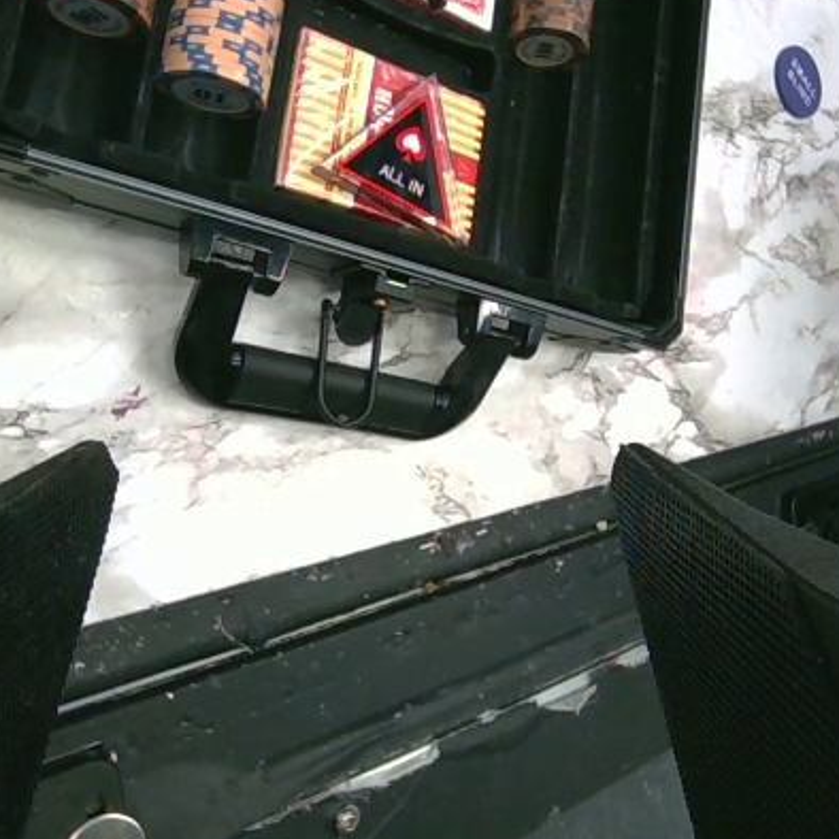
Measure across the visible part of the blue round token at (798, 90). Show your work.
Real size ≈ 4.6 cm
Edge pixels: (798, 47), (798, 116)
Size in pixels = 116 - 47 = 69 px
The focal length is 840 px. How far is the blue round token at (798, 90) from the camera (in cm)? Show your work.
Distance = focal length * real size / size in pixels = 840 * 4.6 / 69 = 56.0 cm
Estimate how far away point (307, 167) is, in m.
0.319
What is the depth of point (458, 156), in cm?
35.6
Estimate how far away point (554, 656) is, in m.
0.412
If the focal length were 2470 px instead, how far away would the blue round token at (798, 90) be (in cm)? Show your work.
Distance = focal length * real size / size in pixels = 2470 * 4.6 / 69 = 164.7 cm
